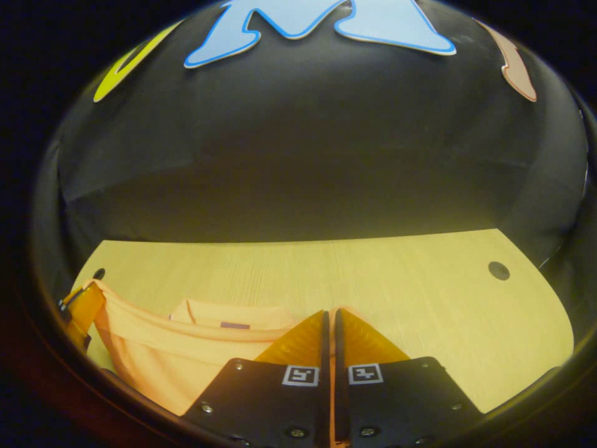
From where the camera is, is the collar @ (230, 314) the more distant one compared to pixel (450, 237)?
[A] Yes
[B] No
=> [B] No
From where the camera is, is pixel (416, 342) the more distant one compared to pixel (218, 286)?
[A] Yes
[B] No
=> [B] No
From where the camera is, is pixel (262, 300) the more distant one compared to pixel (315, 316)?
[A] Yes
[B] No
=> [A] Yes
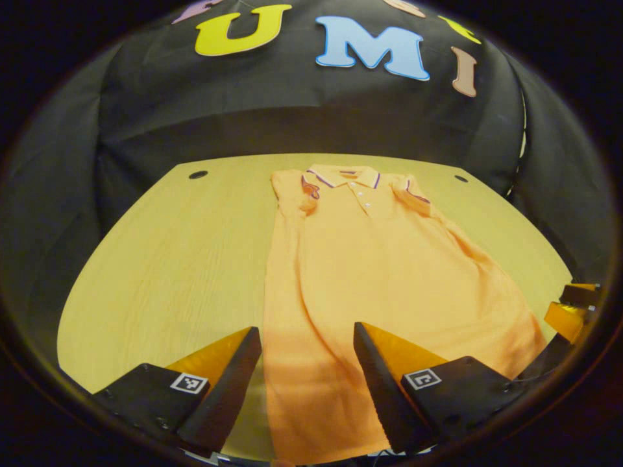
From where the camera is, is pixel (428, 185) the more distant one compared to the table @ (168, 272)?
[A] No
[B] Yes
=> [B] Yes
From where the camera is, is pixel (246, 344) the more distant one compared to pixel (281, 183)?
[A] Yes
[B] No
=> [B] No
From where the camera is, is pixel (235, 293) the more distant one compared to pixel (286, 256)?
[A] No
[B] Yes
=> [A] No
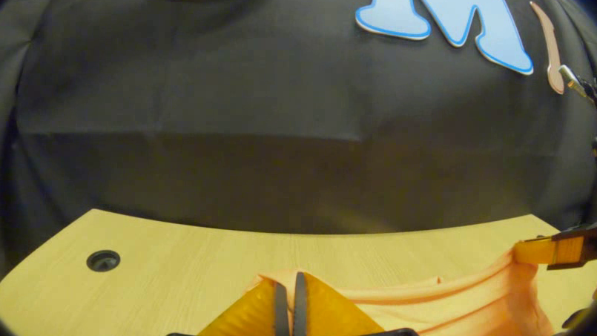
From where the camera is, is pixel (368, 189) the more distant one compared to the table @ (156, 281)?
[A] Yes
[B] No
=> [A] Yes
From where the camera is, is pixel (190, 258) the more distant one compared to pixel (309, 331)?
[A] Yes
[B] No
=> [A] Yes
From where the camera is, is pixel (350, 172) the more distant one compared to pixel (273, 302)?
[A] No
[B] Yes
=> [B] Yes
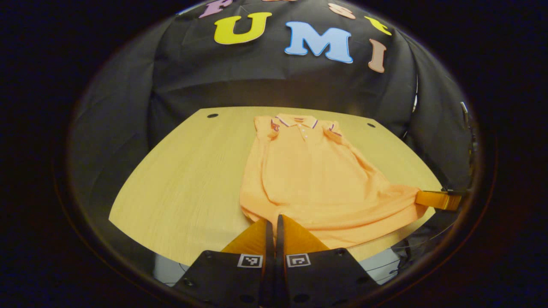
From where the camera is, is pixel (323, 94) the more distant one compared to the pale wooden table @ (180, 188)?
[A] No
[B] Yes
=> [B] Yes
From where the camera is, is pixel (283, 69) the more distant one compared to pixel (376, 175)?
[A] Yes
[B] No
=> [A] Yes
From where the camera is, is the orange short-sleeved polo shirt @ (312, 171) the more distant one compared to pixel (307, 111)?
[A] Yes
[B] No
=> [B] No
